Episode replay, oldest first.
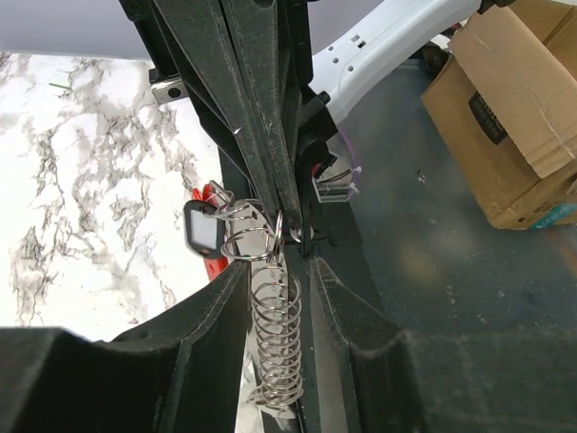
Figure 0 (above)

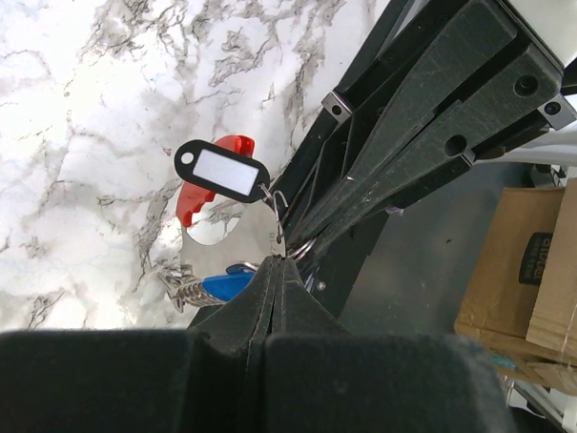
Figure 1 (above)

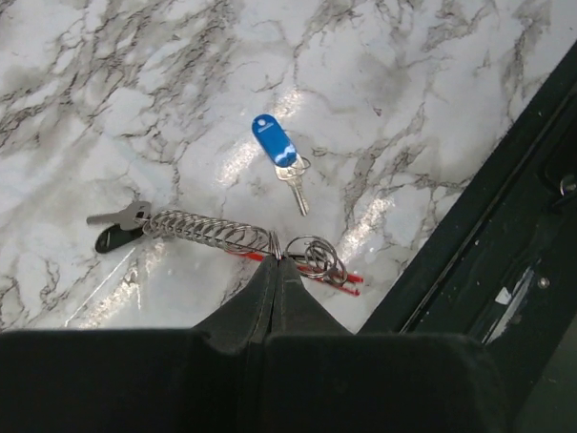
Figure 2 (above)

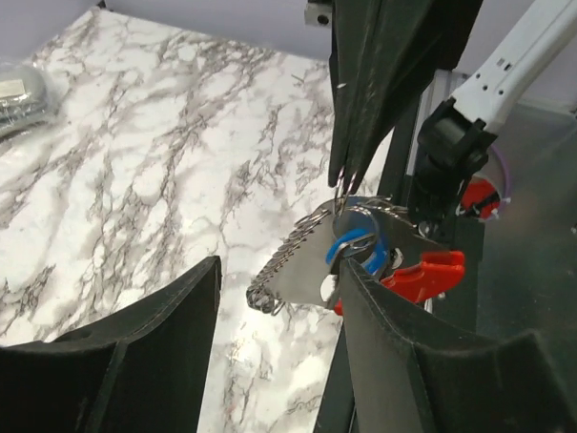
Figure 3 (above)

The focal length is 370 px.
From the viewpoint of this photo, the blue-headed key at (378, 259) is 173 mm away.
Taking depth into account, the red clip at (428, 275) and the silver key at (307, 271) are 61 mm apart.
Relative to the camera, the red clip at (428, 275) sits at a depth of 185 mm.
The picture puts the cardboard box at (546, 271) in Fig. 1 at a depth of 489 mm.
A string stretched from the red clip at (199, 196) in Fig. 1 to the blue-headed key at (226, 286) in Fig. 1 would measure 88 mm.
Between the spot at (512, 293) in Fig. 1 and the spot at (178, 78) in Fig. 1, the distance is 516 mm.
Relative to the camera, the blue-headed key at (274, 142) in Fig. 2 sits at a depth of 309 mm.
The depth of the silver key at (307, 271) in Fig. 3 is 187 mm.
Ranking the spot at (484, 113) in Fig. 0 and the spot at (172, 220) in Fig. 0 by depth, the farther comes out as the spot at (484, 113) in Fig. 0.
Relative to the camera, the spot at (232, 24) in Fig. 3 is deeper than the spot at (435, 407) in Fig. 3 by 748 mm.
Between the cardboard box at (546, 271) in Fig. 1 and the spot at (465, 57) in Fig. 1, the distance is 463 mm.
